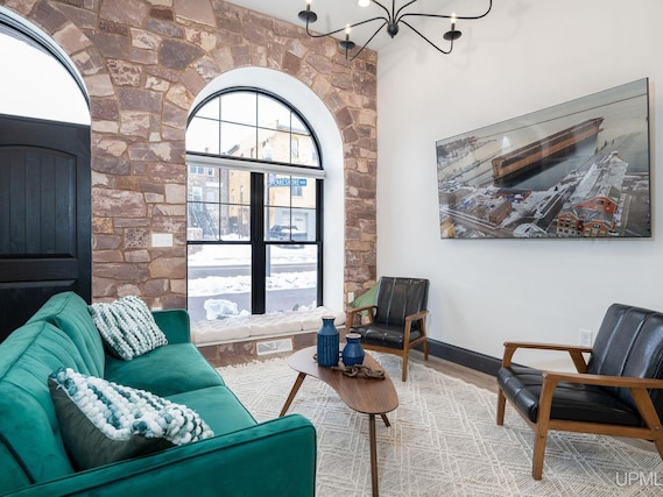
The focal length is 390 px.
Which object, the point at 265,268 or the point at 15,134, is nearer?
the point at 15,134

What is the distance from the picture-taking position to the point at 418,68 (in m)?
3.99

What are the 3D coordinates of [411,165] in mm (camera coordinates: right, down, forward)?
(860, -881, 4131)

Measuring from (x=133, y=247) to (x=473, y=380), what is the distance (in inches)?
120

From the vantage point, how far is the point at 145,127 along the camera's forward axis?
3.38 m

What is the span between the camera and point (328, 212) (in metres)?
4.73

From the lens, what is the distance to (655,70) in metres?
2.29

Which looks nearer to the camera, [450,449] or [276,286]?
[450,449]

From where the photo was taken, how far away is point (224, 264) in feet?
13.9

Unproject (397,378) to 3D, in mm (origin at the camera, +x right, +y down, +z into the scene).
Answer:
(554, 1084, 3224)

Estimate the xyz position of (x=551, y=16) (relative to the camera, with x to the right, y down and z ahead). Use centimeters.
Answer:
(163, -171, 283)

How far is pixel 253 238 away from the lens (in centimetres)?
439

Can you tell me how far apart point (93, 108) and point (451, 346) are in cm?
370

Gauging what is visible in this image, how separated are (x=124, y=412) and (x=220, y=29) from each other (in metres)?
3.67

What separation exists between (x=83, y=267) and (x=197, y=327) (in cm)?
109

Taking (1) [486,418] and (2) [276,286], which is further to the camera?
(2) [276,286]

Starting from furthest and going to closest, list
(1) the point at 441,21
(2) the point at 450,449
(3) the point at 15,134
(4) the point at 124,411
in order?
(1) the point at 441,21 > (3) the point at 15,134 > (2) the point at 450,449 > (4) the point at 124,411

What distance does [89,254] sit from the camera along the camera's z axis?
337 cm

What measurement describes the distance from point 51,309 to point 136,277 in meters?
1.51

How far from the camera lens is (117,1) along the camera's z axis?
10.7ft

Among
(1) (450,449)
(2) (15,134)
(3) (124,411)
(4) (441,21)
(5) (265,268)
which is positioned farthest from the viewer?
(5) (265,268)

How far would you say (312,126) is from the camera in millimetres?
4701

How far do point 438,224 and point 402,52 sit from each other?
76.5 inches
